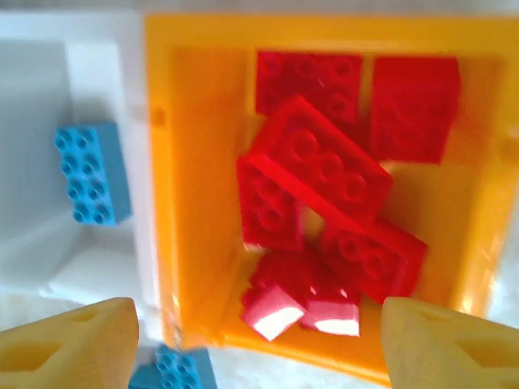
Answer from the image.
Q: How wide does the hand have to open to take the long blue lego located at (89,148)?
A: It measures about 36 millimetres.
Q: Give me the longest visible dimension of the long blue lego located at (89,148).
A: It's 65 millimetres long.
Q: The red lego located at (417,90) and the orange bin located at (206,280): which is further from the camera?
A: The orange bin.
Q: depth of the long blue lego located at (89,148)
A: That's 223 millimetres.
